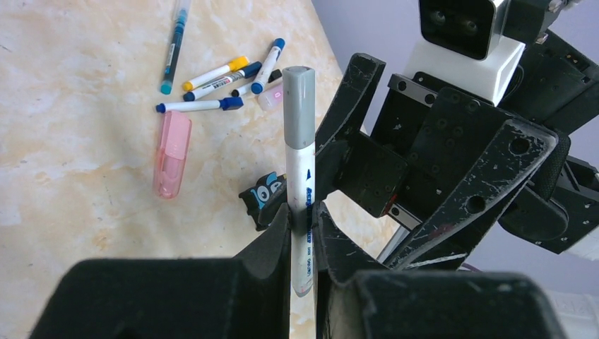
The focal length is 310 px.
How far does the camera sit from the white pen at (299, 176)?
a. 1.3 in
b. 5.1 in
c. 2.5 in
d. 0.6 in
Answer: b. 5.1 in
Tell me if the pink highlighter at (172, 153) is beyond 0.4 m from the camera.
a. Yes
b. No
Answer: b. No
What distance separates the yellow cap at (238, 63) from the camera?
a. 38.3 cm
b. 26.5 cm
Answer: a. 38.3 cm
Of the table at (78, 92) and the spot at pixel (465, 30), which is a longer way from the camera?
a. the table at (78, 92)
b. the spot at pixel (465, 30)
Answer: a. the table at (78, 92)
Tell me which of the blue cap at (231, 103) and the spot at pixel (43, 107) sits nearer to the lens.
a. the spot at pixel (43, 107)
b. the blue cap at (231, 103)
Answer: a. the spot at pixel (43, 107)
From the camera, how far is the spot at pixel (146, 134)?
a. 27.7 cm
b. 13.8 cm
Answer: a. 27.7 cm
